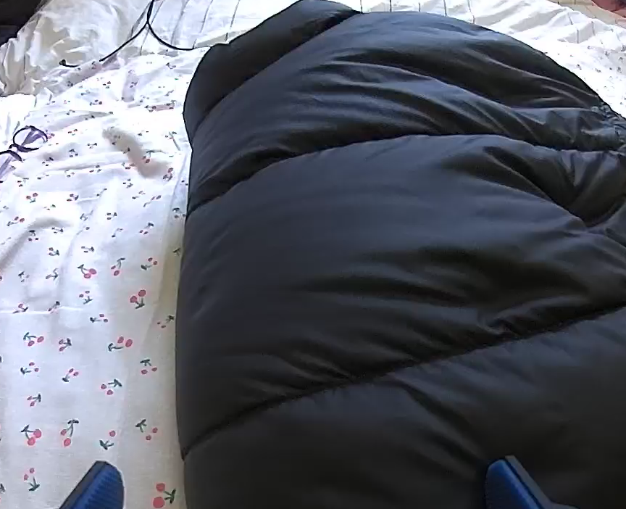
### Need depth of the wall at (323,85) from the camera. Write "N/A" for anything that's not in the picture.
N/A

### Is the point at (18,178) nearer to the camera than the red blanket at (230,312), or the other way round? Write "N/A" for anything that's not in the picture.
N/A

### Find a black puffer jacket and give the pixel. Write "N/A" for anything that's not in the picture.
(411,262)

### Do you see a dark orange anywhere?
No

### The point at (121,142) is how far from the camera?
Approximately 471 millimeters

